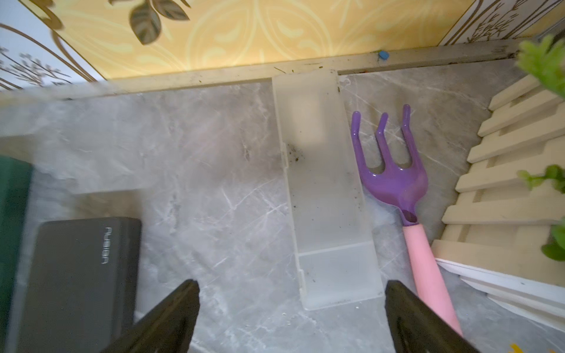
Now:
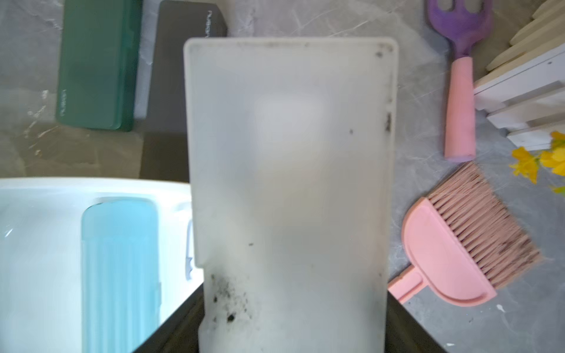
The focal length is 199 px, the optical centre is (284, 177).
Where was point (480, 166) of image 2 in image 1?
[472, 342]
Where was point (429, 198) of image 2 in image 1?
out of view
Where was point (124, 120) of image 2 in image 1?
out of view
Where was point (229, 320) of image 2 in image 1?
moved
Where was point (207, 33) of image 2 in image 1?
[105, 256]
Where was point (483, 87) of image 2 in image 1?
[449, 263]
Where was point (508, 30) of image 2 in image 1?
[447, 175]
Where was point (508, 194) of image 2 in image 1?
out of view
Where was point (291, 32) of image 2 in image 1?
[222, 216]
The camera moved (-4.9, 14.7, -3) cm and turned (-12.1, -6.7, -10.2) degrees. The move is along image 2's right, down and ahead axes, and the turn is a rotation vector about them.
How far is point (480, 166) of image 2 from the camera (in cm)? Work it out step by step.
Match in image 1: (472, 342)
Lens distortion: small, but non-square pixels can throw off triangulation
Depth by eye: about 22.5 cm
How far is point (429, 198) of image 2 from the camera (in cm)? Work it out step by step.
Match in image 1: out of view, so can't triangulate
Depth by eye: about 22.3 cm
